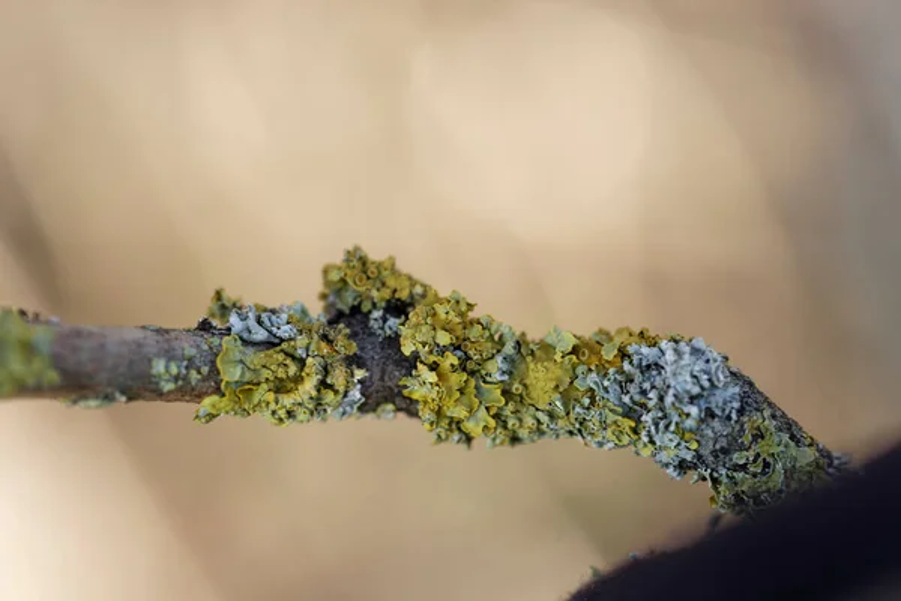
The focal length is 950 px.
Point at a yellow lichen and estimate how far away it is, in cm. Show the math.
Position in the image: (286, 376)
Edges: (201, 401), (352, 362)
Span in pixels = √((352 - 201)² + (401 - 362)²) = 156 px
True span ≈ 1.8 cm
Depth = focal length · true span / span in pixels = 950 · 1.8 / 156 = 11.0 cm
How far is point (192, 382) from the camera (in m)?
0.103
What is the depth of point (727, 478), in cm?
10.6
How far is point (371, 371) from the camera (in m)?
0.116
